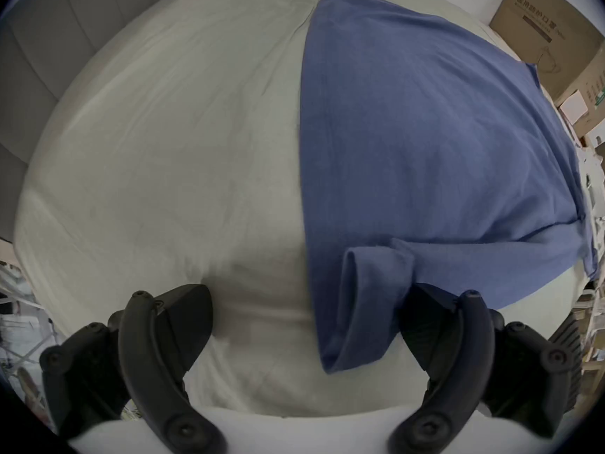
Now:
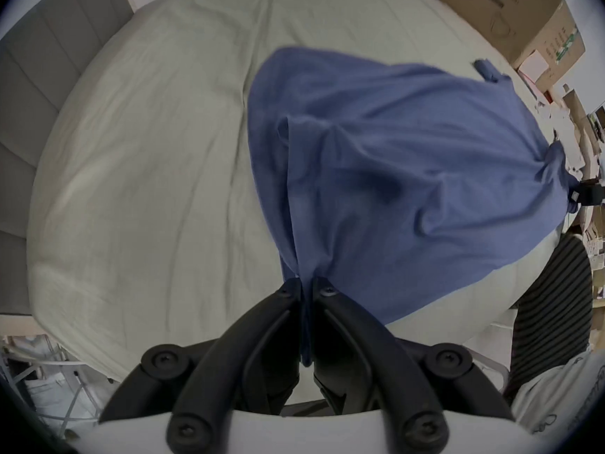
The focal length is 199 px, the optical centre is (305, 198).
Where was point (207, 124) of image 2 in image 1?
[248, 56]
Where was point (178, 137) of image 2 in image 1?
[209, 65]
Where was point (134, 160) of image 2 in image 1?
[152, 85]
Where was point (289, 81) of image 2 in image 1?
[353, 35]
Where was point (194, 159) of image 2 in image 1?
[222, 85]
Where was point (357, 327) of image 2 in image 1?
on the gripper
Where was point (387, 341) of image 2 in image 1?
on the gripper
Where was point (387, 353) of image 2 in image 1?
on the gripper
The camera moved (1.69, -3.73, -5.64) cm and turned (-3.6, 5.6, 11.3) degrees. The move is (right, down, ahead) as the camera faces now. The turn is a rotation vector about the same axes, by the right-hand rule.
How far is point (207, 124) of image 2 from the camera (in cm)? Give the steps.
Match in image 1: (248, 56)
Lens distortion: too large to triangulate
Depth ≈ 17.6 cm
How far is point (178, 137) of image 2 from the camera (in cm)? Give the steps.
Match in image 1: (209, 65)
Lens distortion: too large to triangulate
Depth ≈ 17.0 cm
